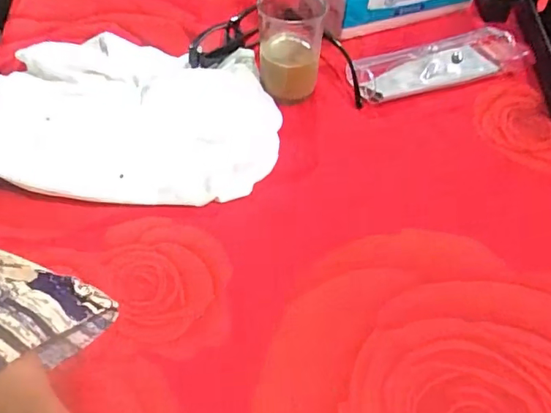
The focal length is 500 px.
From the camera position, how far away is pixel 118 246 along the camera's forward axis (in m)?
0.338

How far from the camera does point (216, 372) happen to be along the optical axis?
0.941 feet

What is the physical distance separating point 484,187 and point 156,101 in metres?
0.258

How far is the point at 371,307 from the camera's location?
0.311 metres

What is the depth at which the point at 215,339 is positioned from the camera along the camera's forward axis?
0.299 meters

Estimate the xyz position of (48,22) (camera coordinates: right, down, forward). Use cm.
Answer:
(-22.7, -18.4, 50.7)

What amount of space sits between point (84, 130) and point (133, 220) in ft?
0.273

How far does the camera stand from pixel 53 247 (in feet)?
1.106

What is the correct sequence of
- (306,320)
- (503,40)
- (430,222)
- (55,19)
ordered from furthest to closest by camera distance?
1. (55,19)
2. (503,40)
3. (430,222)
4. (306,320)

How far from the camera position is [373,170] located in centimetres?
38.1

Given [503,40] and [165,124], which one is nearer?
[165,124]

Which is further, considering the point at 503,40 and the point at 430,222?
the point at 503,40

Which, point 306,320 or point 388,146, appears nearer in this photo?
point 306,320

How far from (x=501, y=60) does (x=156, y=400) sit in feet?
1.337

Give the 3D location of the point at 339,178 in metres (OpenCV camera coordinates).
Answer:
(0.049, -0.021, 0.381)

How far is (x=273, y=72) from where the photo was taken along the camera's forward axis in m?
0.413

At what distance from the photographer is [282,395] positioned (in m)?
0.281

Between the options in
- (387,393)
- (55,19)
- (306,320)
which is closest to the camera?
(387,393)

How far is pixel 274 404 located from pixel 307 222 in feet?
0.418

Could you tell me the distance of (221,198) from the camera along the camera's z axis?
36.1 centimetres

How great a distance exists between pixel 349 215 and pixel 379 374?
11.5 centimetres

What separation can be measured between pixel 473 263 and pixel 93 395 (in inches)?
9.92

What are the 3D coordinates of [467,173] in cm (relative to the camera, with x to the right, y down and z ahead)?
(14.6, -2.5, 37.7)
